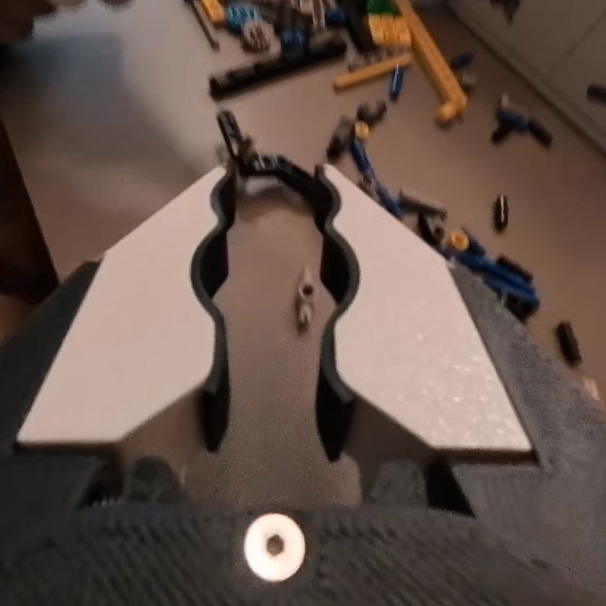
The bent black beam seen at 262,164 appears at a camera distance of 8.0 in.
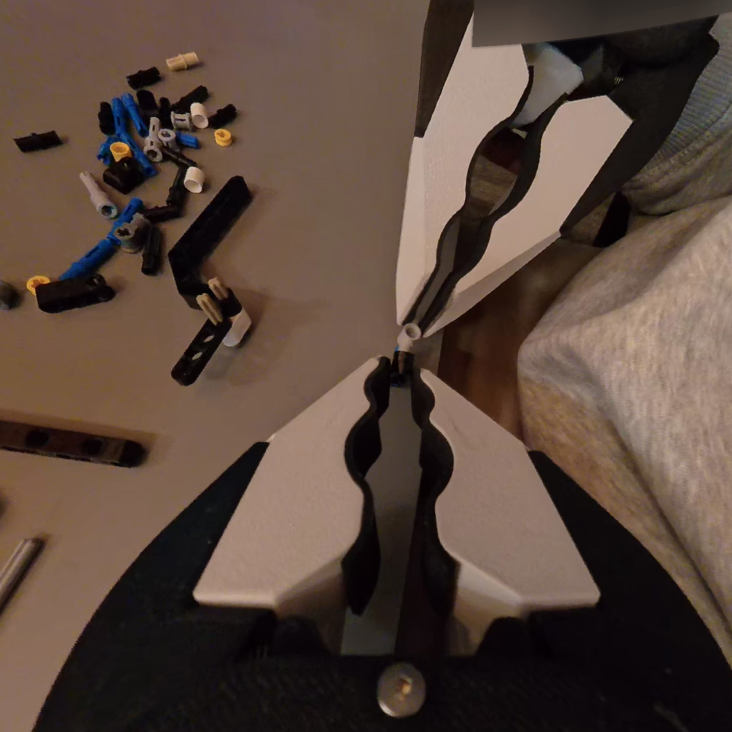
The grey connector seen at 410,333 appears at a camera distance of 6.6 in.
